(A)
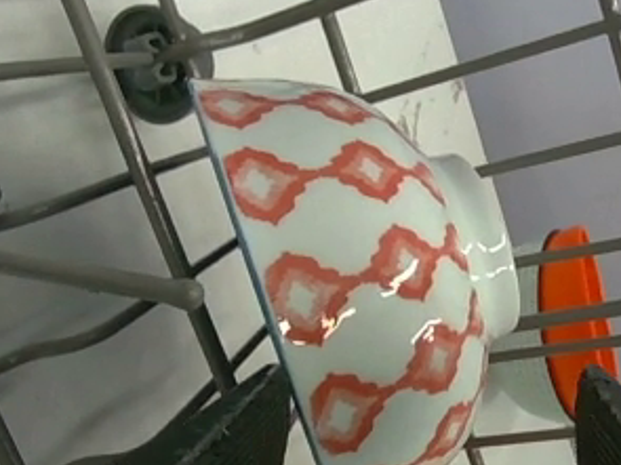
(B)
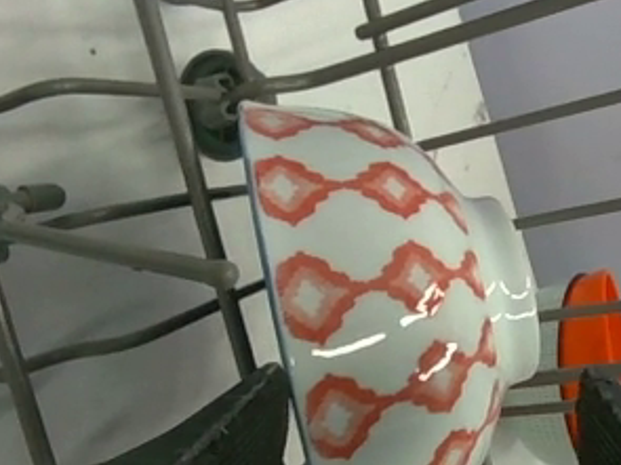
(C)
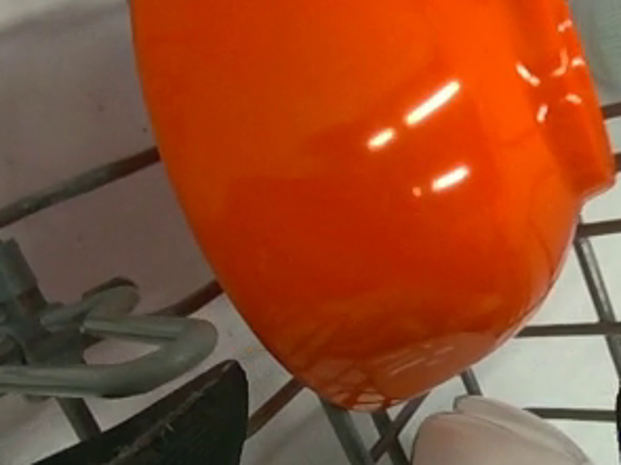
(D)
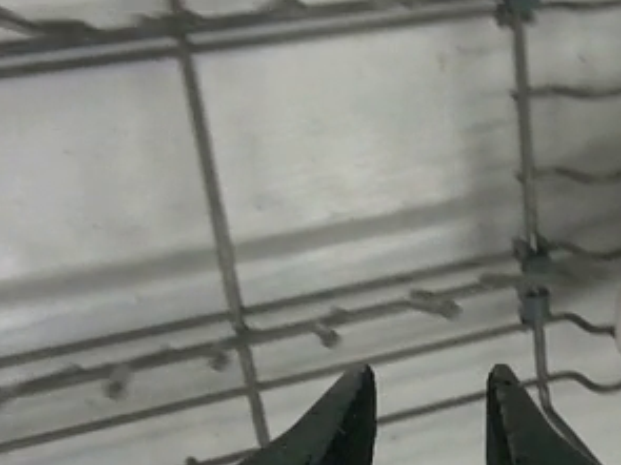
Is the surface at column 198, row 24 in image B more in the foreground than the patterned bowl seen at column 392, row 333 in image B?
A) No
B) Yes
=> A
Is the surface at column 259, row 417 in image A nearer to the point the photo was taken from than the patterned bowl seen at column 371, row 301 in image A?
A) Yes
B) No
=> A
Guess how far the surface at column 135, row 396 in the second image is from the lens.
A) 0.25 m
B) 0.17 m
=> A
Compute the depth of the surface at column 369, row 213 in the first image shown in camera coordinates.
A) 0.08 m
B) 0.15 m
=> B
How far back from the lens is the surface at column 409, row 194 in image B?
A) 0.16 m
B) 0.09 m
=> A
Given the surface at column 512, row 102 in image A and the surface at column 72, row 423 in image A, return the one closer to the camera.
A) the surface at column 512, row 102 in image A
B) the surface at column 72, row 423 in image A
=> B
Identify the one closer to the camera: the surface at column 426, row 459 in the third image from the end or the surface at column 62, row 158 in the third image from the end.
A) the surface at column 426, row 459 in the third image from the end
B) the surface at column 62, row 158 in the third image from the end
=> A
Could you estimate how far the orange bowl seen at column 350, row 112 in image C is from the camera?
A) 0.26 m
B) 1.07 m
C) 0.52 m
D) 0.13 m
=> D
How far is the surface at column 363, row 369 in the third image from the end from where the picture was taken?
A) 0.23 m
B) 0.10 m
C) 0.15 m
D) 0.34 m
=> C
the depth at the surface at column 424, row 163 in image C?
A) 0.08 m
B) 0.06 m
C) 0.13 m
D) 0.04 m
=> C
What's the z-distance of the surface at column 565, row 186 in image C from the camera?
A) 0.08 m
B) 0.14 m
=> B
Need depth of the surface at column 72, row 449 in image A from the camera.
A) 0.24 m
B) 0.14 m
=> A
